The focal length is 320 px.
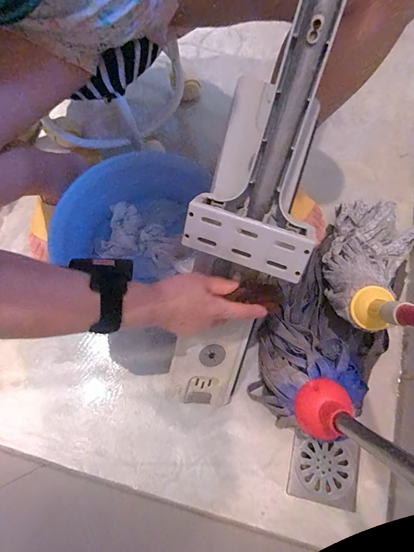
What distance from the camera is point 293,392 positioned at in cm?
45.1

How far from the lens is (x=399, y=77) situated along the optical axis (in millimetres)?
694

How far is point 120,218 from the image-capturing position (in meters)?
0.564

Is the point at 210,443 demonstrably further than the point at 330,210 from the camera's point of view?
No

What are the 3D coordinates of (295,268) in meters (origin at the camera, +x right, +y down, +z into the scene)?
(0.093, -0.008, 0.333)

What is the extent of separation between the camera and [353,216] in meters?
0.562

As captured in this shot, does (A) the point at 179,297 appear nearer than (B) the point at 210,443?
Yes

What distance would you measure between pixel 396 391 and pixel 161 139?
0.605m

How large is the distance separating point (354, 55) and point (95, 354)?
0.549 meters

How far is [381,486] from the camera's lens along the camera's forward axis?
0.460 metres

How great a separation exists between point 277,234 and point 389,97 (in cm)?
58.8

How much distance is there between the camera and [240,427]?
494 millimetres

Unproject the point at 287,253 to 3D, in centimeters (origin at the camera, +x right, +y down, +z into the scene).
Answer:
(8.3, -2.3, 32.7)

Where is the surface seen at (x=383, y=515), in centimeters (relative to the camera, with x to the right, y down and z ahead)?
(25.1, 34.1, 45.2)

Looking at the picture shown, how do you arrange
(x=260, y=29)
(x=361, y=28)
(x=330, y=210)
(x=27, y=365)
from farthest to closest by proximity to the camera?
1. (x=260, y=29)
2. (x=330, y=210)
3. (x=27, y=365)
4. (x=361, y=28)

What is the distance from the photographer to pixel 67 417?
0.503m

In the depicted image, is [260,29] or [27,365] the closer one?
[27,365]

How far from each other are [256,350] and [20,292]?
359mm

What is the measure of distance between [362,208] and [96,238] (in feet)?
1.545

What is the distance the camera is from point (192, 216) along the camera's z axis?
1.110 ft

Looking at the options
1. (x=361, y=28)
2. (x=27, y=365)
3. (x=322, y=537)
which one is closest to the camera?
(x=361, y=28)

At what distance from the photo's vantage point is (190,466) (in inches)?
18.81

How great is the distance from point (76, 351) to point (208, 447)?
26.5 centimetres
